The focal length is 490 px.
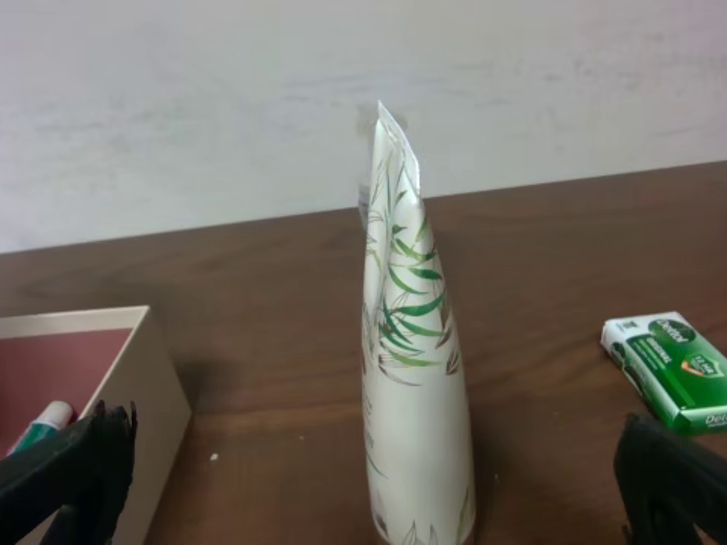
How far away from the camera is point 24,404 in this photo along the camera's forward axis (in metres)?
0.33

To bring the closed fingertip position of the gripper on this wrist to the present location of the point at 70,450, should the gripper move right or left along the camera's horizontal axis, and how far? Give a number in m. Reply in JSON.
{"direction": "left", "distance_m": 0.048}

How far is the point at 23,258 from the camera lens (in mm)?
592

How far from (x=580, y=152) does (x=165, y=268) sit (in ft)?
1.64

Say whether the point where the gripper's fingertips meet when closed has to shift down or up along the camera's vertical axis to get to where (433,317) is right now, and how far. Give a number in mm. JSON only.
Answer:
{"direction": "up", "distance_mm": 19}

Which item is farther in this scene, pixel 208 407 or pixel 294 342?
pixel 294 342

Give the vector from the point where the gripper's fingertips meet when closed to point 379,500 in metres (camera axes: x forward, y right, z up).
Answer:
(0.112, 0.005, -0.062)

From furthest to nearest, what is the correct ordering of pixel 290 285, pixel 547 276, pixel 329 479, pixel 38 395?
pixel 290 285 > pixel 547 276 > pixel 38 395 > pixel 329 479

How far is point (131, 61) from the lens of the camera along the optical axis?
50.4 cm

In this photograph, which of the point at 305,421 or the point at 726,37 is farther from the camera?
the point at 726,37

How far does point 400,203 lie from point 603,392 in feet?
0.78

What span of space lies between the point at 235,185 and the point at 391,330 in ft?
1.50

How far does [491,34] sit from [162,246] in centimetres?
43.4

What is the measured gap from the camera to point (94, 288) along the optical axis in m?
0.51

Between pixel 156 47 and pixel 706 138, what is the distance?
64.1cm

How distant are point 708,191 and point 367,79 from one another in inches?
15.97

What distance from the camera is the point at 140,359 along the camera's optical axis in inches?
10.71

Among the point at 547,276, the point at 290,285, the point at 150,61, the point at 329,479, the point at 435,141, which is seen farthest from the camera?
the point at 435,141

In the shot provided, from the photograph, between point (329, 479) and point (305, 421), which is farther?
point (305, 421)

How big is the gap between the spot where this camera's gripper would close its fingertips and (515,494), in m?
0.20

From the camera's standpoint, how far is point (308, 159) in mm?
569

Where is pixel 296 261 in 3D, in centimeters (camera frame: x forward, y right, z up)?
(51.1, -6.9, 1.2)

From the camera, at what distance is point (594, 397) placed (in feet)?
1.03

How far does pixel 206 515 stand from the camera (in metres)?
0.27

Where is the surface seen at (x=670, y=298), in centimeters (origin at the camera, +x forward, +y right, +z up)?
(39.0, 24.8, -2.1)

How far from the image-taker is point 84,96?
518 mm

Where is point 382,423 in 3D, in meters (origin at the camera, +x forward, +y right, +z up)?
(0.185, 0.007, -0.057)
